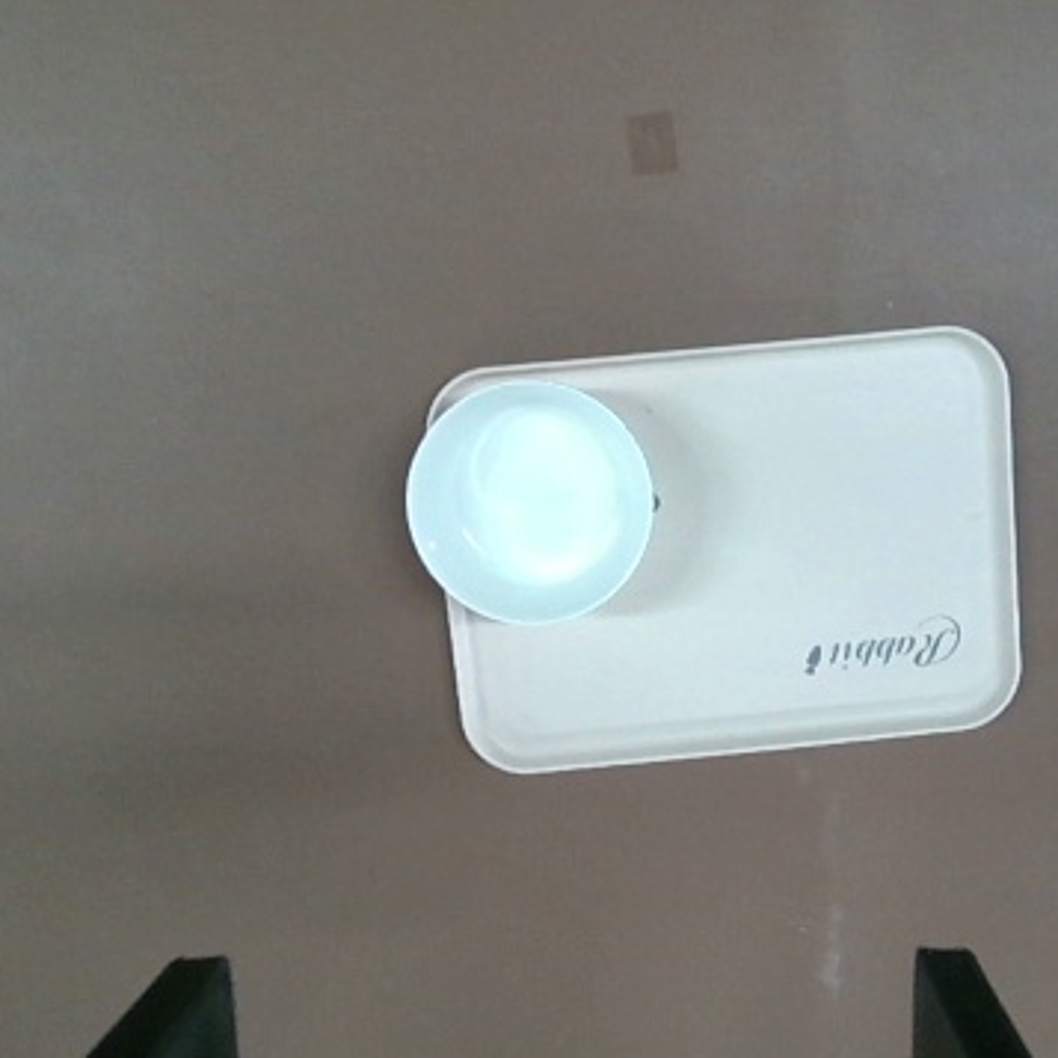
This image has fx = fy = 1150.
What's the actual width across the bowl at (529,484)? 12 centimeters
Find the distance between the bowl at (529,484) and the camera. 59 centimeters
